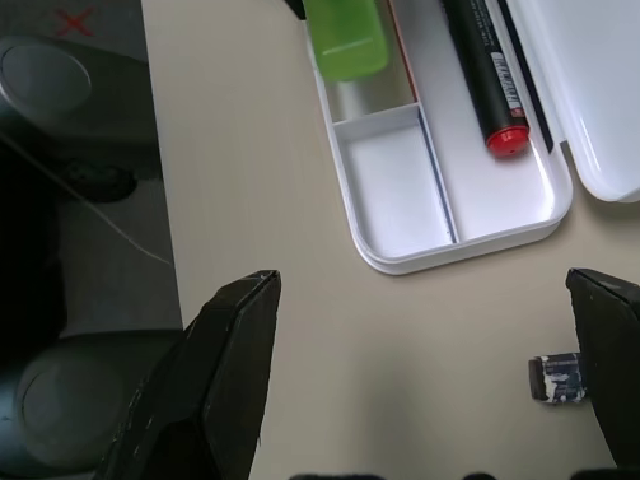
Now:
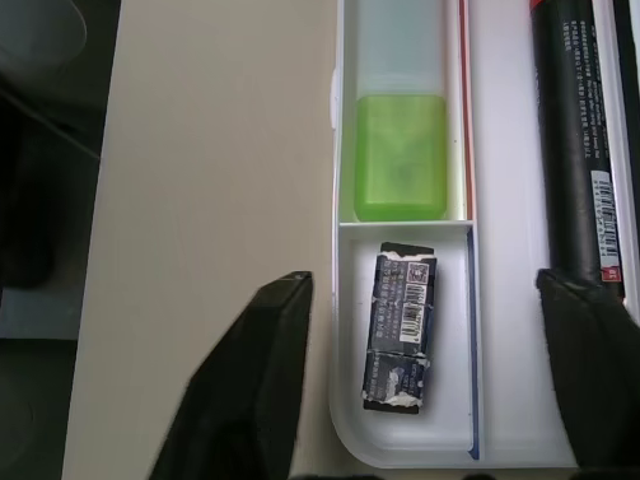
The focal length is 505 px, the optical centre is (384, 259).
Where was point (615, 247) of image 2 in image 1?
[515, 96]
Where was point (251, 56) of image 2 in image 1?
[246, 38]
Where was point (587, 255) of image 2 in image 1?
[499, 105]
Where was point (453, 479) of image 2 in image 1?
[448, 277]
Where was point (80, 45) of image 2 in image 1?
[87, 90]
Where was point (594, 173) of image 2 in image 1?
[493, 54]
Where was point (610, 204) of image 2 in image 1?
[506, 71]
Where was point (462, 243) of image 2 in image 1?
[416, 125]
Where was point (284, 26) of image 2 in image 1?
[264, 13]
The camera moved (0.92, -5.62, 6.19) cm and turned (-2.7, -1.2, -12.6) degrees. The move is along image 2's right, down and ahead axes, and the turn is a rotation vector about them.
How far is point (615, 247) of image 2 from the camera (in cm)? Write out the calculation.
In image 1: (515, 96)
Lens distortion: small
With the camera's turn undone = (515, 96) rotated by (2.7, 1.2, 12.6) degrees = (564, 103)
Parallax in y = 103 - 247 = -144 px
Pixels from centre = 103 - 259 = -156 px
Depth = (focal length · move down - pixels from centre · move ahead) / parallax = (505 · (-5.62) - (-156) · 6.19) / (-144) = (-2838.1 - (-965.64)) / (-144) = -1872.46 / (-144) = 13.0 cm
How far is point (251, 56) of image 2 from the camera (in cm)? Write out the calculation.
In image 1: (246, 38)
Lens distortion: small
With the camera's turn undone = (246, 38) rotated by (2.7, 1.2, 12.6) degrees = (309, -14)
Parallax in y = -14 - 56 = -70 px
Pixels from centre = -14 - 259 = -273 px
Depth = (focal length · move down - pixels from centre · move ahead) / parallax = (505 · (-5.62) - (-273) · 6.19) / (-70) = (-2838.1 - (-1689.87)) / (-70) = -1148.23 / (-70) = 16.4 cm
